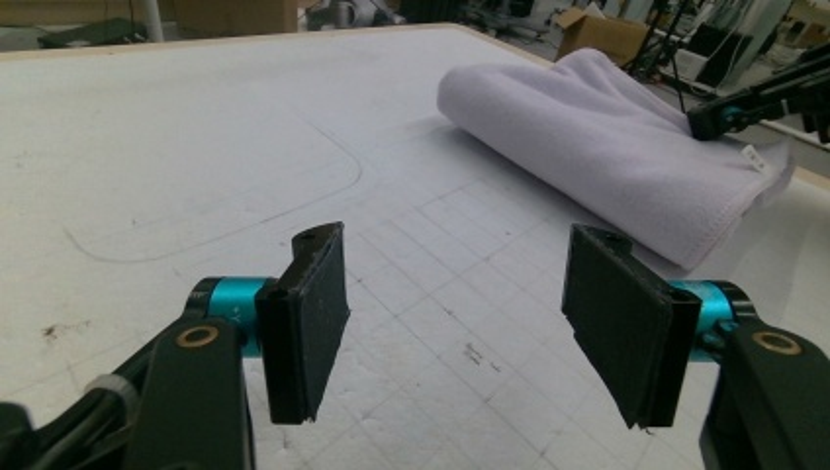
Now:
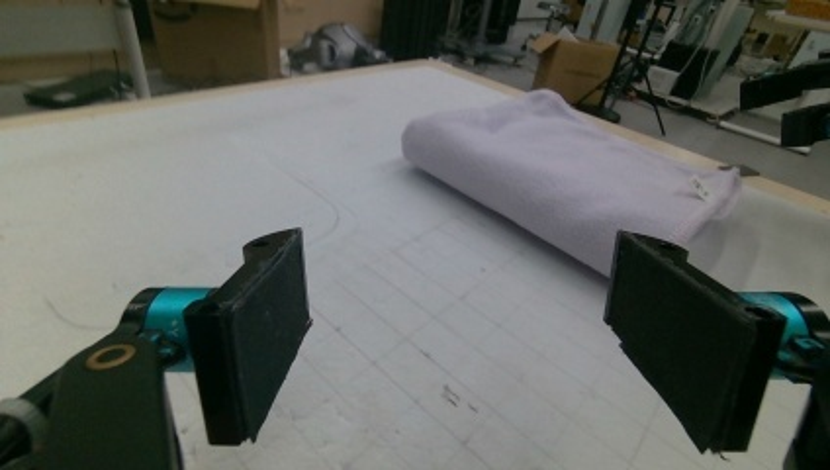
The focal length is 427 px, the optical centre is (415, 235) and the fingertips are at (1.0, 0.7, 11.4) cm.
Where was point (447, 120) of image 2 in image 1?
[490, 71]
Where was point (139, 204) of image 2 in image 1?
[158, 143]
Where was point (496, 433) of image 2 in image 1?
[518, 394]
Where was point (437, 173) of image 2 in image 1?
[473, 129]
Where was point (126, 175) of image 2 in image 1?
[144, 113]
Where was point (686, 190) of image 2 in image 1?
[738, 162]
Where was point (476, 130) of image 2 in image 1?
[521, 84]
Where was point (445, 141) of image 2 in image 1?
[490, 90]
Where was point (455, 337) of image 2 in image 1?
[478, 298]
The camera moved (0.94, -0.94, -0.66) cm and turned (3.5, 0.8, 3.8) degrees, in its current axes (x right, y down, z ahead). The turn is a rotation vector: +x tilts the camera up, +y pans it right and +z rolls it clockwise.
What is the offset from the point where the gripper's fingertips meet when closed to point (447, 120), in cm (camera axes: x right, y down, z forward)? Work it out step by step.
Match in image 1: (490, 71)
Lens distortion: small, but there's too little parallax to triangulate reliably
Depth by eye ≈ 30.0 cm
Right of the camera = (x − centre x) × depth / focal length = (447 − 415) × 30.0 / 427 = 2.2 cm
Down from the camera = (y − centre y) × depth / focal length = (120 − 235) × 30.0 / 427 = -8.1 cm
From the fingertips = (right, down, depth) − fingertips = (2.2, -8.1, 30.0) − (1.0, 0.7, 11.4) = (1.2, -8.8, 18.6) cm
Between the fingers? no
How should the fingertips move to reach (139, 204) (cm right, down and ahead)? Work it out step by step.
Match in image 1: (158, 143)
Lens distortion: small, but there's too little parallax to triangulate reliably
Depth by eye ≈ 24.2 cm
Right of the camera ≈ -15.8 cm
Down from the camera ≈ -1.7 cm
From the fingertips = (right, down, depth) − fingertips = (-15.8, -1.7, 24.2) − (1.0, 0.7, 11.4) = (-16.8, -2.4, 12.8) cm
Between the fingers? no
